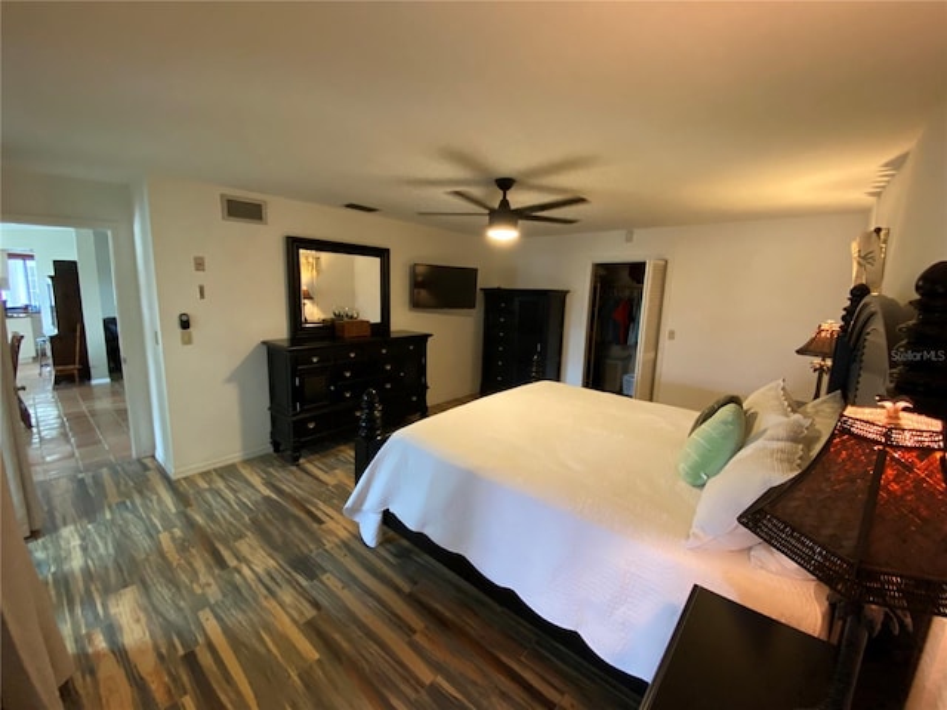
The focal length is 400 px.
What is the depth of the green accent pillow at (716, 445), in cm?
172.8
